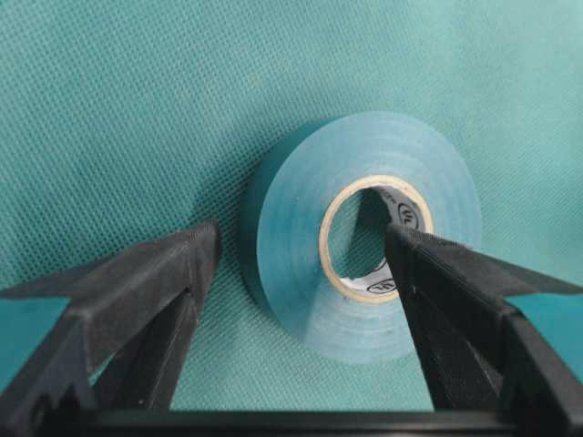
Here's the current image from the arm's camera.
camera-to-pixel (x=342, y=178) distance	14.9cm
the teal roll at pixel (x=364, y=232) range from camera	17.2cm
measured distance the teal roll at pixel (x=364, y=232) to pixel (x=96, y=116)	8.2cm
